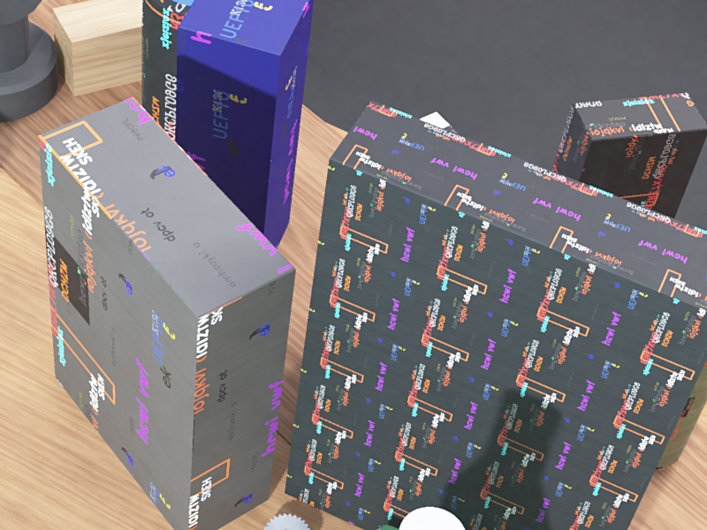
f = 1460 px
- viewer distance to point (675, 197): 98 cm
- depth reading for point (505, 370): 75 cm
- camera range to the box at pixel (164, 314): 76 cm
